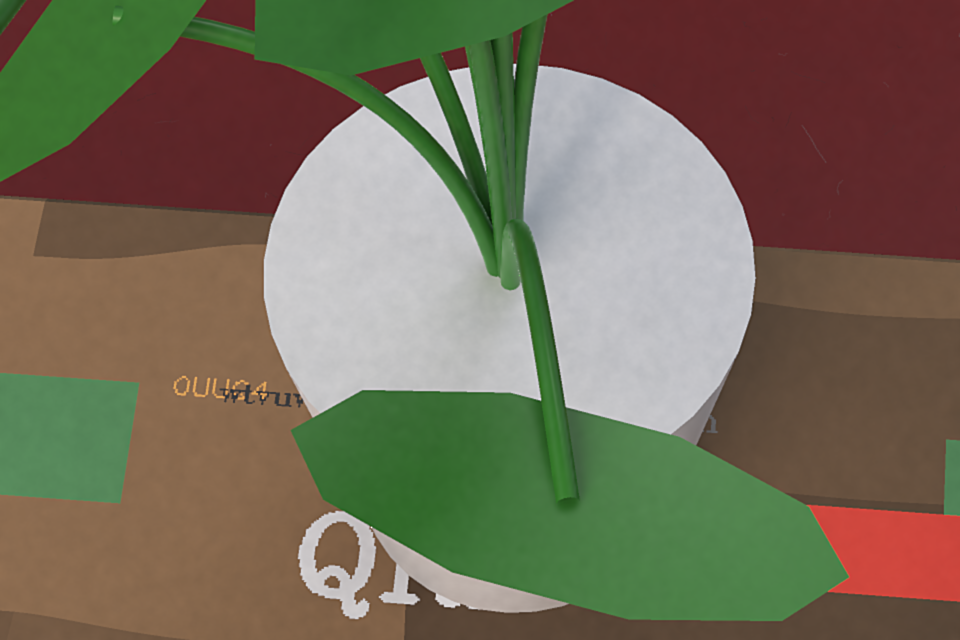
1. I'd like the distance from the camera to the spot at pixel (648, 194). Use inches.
28.0 inches.
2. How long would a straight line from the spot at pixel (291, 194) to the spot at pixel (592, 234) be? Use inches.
2.4 inches.
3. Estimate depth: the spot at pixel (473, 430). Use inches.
23.3 inches.
